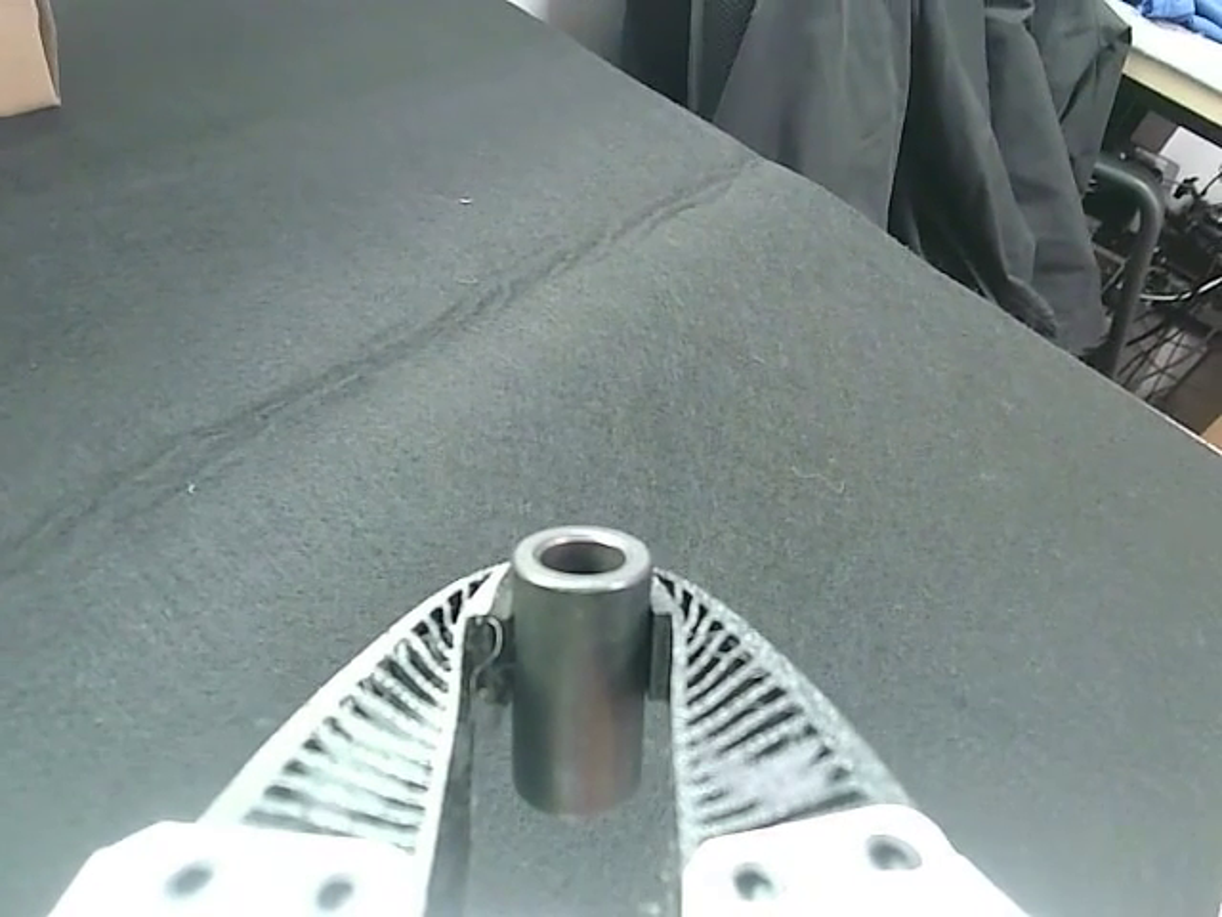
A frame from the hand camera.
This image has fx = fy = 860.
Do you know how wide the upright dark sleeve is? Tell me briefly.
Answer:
Looks like 2.1cm.
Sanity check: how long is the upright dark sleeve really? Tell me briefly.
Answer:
4.2cm or so.
